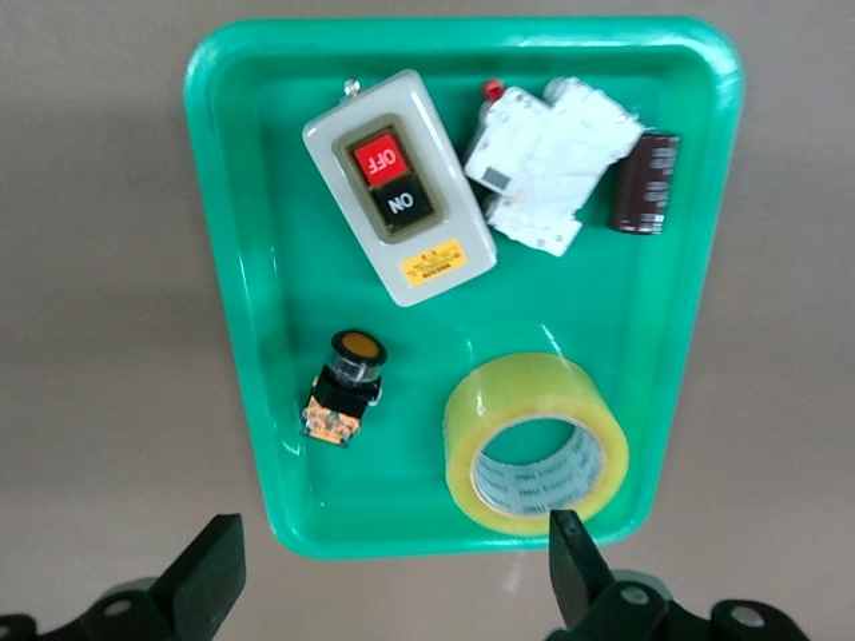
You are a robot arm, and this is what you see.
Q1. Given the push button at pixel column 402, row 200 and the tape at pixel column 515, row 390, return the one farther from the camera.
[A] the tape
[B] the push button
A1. A

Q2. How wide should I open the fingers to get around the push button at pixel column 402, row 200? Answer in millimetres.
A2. 22 mm.

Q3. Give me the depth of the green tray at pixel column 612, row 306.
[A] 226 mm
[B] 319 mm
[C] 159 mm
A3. B

